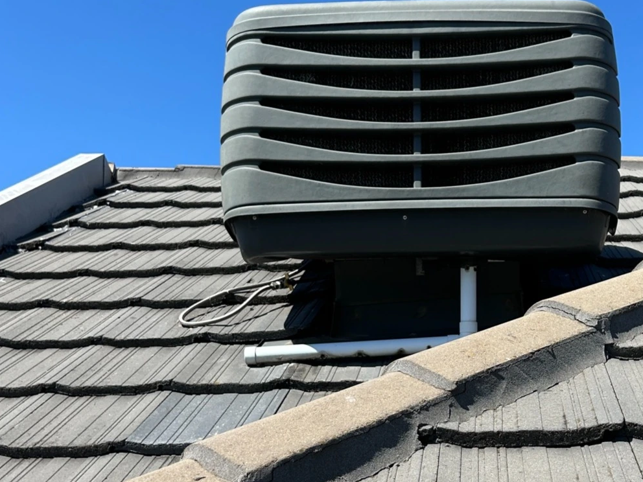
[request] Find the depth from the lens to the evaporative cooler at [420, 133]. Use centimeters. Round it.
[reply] 256 cm
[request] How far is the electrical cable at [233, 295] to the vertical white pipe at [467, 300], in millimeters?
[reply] 845 mm
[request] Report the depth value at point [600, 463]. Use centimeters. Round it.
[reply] 181 cm
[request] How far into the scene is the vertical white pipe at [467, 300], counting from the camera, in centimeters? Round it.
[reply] 270 cm
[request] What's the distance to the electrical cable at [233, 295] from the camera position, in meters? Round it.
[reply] 3.09 m
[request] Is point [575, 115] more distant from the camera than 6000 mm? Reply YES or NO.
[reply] NO
